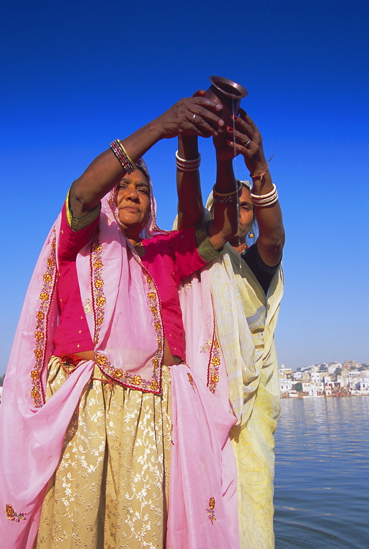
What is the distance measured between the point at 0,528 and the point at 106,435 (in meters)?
0.63

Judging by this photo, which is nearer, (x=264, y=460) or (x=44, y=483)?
(x=44, y=483)

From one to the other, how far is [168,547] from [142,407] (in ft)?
2.07

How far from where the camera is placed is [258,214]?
269 centimetres

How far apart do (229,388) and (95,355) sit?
0.90 m

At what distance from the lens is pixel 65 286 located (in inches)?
96.7

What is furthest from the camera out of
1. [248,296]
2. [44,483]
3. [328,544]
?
[328,544]

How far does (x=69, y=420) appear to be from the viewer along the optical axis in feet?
6.93

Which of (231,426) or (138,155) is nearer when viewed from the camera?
(138,155)

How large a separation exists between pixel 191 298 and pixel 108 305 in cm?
79

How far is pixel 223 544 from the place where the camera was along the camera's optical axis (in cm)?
225

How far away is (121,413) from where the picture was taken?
2228 mm

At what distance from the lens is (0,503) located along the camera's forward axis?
2.16 meters

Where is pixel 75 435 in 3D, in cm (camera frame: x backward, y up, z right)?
(-215, -74, -50)

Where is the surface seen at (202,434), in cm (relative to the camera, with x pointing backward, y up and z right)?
(-236, -81, 9)

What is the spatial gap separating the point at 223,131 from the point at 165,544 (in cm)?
200

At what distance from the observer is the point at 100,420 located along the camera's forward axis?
2194 mm

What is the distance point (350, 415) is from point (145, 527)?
3774 centimetres

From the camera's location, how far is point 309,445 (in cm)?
1588

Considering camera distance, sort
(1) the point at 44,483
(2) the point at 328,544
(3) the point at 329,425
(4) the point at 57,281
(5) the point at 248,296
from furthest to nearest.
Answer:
(3) the point at 329,425 > (2) the point at 328,544 > (5) the point at 248,296 > (4) the point at 57,281 > (1) the point at 44,483

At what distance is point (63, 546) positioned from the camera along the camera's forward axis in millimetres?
1987

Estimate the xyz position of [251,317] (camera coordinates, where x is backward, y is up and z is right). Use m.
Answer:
(-3.09, -0.28, 0.45)

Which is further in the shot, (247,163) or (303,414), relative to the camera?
(303,414)
